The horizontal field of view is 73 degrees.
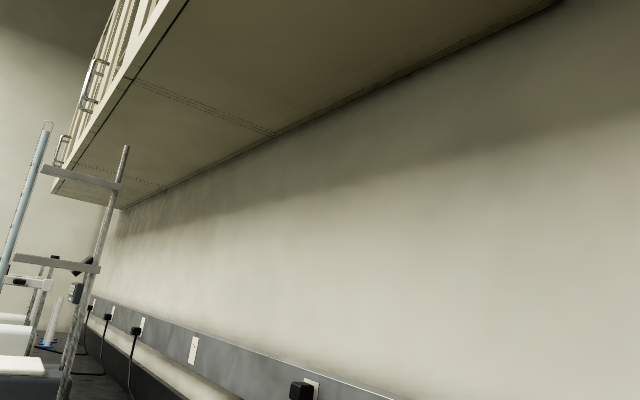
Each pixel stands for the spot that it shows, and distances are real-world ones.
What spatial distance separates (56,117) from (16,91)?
9.40 inches

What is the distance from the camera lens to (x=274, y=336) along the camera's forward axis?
0.77 m

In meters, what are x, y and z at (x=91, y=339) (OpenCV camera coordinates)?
(-1.023, 0.624, 1.949)

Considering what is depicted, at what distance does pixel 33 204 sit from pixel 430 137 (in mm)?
2644

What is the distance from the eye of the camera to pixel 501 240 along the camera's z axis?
1.504 feet

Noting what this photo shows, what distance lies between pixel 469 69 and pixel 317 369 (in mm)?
460

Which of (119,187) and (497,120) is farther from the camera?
(119,187)

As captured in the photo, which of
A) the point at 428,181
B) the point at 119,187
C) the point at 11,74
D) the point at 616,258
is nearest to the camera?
the point at 616,258

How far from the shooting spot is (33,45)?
2.61 m

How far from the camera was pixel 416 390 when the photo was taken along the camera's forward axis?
49.6cm

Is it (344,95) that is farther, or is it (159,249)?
(159,249)

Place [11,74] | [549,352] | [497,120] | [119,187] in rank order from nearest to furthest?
1. [549,352]
2. [497,120]
3. [119,187]
4. [11,74]

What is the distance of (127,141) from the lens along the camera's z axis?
1149mm

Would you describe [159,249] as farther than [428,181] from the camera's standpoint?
Yes

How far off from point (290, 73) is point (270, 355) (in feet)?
1.51

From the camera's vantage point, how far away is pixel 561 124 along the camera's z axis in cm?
43.8

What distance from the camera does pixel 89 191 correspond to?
1889 mm

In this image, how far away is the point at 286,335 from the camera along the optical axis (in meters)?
0.74

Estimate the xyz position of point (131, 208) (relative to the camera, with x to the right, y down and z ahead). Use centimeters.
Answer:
(-90.1, 4.1, 208.1)

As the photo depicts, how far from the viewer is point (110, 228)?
7.903ft

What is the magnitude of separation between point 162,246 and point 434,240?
1175 millimetres

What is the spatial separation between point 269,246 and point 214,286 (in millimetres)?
254

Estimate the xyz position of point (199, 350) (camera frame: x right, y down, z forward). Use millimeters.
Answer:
(-257, 321, 929)
